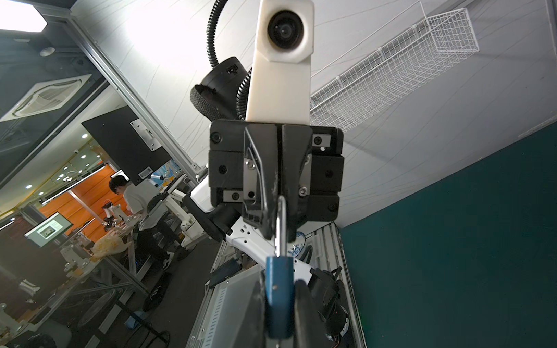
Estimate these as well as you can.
**Question:** Estimate how far the padlock seen at 280,284 lies from point 518,111 in the physical scene.
**Answer:** The distance is about 0.878 m.

**Question:** Which is the more distant of the padlock seen at 280,284 and point 416,319?
**Answer:** Point 416,319 is further.

**Question:** What distance separates point 98,312 from the camera?
**Answer:** The depth is 2.000 m.

**Question:** Let me know whether point 24,344 is farther from the camera than 0.3 m. Answer yes or no.
**Answer:** Yes.

